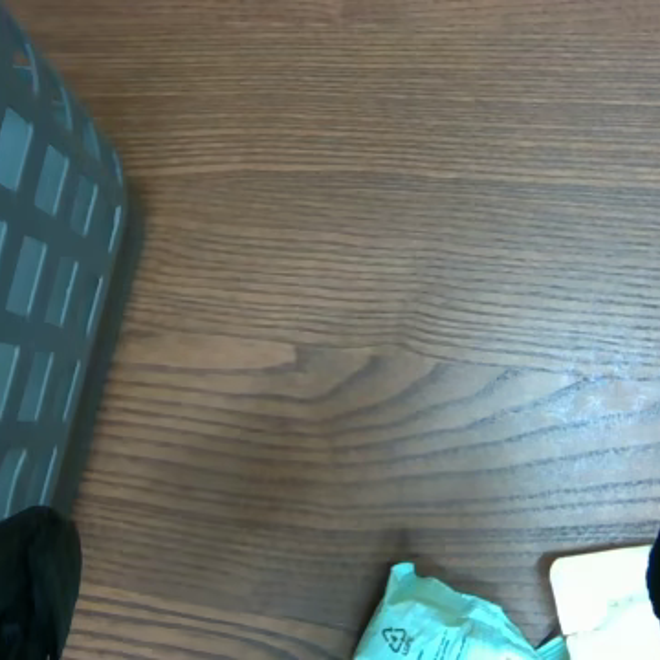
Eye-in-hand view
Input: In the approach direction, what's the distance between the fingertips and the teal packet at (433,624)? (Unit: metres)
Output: 0.088 metres.
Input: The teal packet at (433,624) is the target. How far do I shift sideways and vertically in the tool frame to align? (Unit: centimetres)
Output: Right 3.0 centimetres, down 13.4 centimetres.
